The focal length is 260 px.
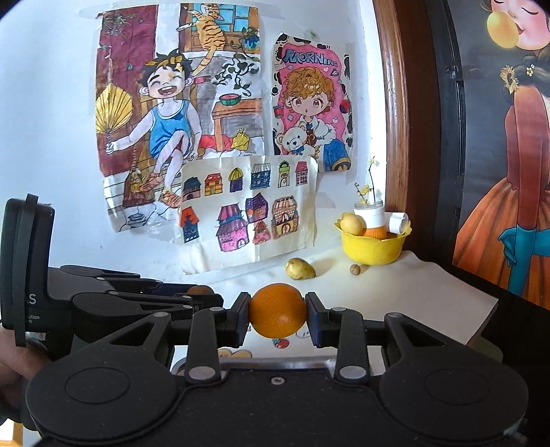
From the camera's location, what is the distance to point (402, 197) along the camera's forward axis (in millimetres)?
683

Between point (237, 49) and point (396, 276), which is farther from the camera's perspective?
point (396, 276)

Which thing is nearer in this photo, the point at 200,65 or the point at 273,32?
the point at 200,65

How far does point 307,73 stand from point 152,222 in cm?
52.6

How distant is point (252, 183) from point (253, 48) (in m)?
0.334

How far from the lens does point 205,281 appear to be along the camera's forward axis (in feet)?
1.999

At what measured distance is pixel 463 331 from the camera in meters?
0.379

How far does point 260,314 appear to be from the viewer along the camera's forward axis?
127 mm

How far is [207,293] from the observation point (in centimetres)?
22.4

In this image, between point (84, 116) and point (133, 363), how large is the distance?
21.55 inches

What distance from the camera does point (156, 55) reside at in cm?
39.3

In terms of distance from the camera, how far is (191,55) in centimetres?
42.8

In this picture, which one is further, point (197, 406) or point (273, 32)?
point (273, 32)

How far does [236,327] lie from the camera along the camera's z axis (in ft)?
0.322

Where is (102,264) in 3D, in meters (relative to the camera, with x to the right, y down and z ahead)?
(-0.393, 0.062, 0.479)

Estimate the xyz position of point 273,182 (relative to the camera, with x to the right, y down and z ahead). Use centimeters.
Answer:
(-1.0, -13.3, 61.8)

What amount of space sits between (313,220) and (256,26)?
0.543 metres

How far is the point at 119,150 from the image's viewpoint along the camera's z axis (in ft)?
1.395

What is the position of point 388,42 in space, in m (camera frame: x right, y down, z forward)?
(0.323, -0.569, 0.535)

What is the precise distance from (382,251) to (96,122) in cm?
72.0

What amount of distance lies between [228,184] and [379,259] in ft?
1.367

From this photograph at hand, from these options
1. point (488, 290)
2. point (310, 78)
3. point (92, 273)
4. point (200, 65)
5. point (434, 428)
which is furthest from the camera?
point (488, 290)

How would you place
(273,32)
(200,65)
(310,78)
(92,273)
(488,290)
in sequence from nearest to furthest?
(92,273)
(200,65)
(273,32)
(310,78)
(488,290)
